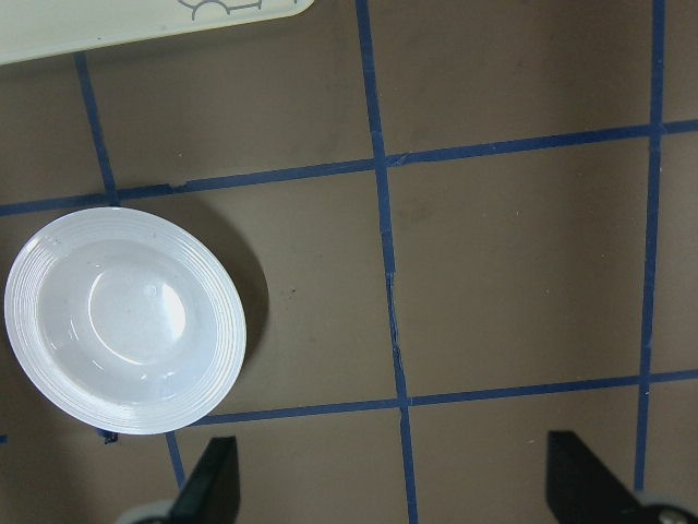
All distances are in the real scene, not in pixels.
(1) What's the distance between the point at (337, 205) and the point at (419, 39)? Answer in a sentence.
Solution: It's about 0.156 m.
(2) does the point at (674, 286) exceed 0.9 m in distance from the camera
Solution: no
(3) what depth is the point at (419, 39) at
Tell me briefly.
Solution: Somewhere near 0.418 m.
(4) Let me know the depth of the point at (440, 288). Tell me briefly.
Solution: Around 0.476 m.
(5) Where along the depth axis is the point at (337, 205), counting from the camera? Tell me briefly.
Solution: 0.458 m from the camera.
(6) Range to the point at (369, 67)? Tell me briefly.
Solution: Approximately 0.425 m.
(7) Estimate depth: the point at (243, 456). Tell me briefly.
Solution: Around 0.532 m.
